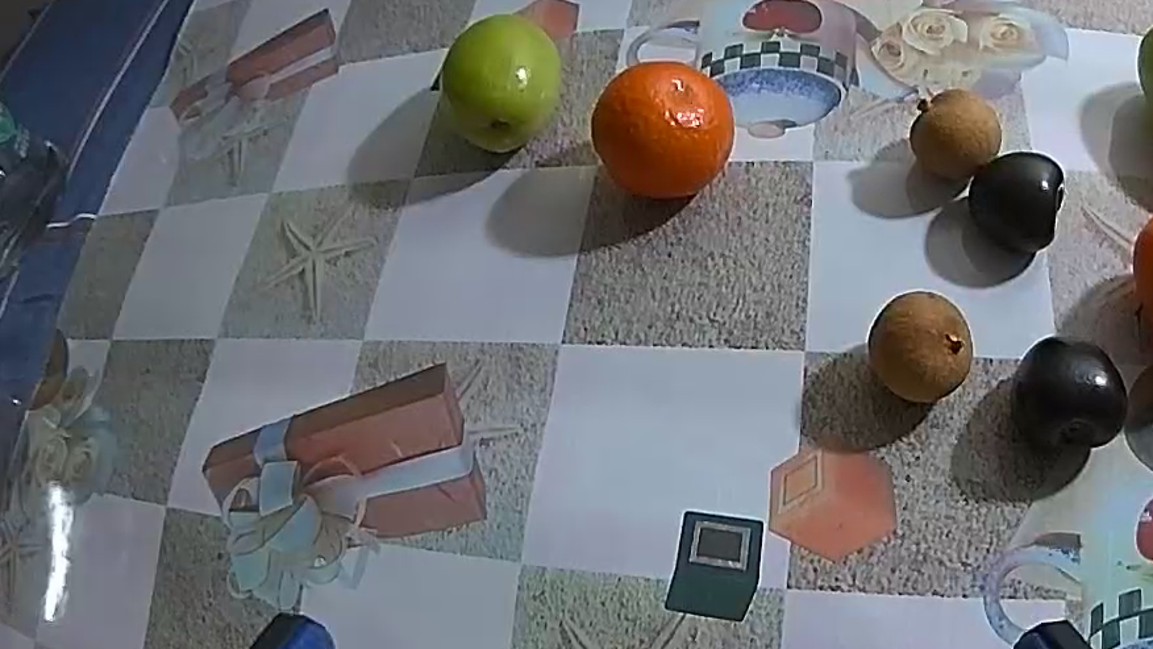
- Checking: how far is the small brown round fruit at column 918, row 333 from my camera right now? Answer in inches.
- approximately 7.0 inches
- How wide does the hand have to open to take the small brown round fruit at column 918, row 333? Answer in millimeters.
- approximately 25 millimeters
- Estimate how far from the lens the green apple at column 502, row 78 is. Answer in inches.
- approximately 8.9 inches
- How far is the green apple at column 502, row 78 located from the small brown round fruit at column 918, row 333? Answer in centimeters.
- approximately 14.2 centimeters
